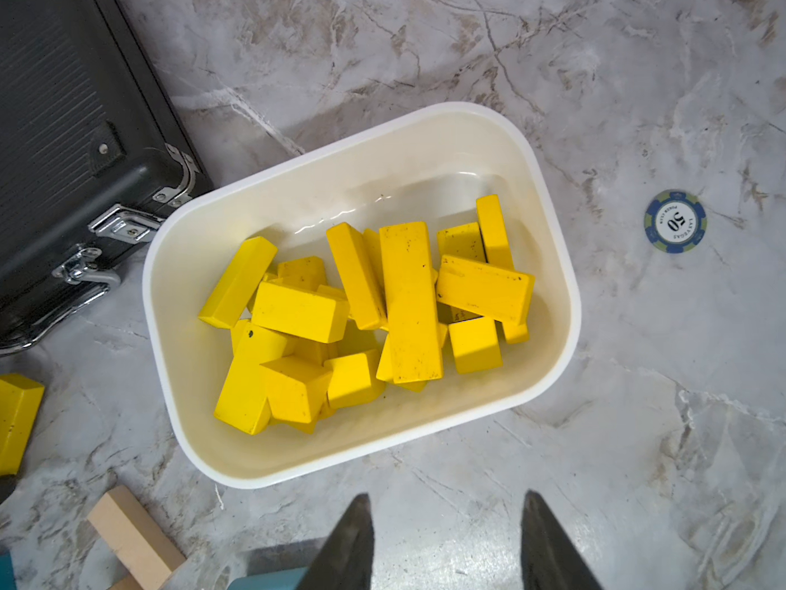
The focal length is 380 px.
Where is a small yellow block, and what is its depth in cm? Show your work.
Pixel: (305, 314)
Edges: (255, 302), (346, 324)
Size in the image = √((346 − 255)² + (324 − 302)²) = 94 px
Real size ≈ 5.5 cm
Distance from the camera = focal length × real size / size in the image = 380 × 5.5 / 94 = 22.2 cm
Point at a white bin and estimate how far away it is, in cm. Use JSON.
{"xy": [413, 169], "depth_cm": 26.1}
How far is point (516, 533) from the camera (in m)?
0.262
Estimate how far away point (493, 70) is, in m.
0.278
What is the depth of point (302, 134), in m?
0.290
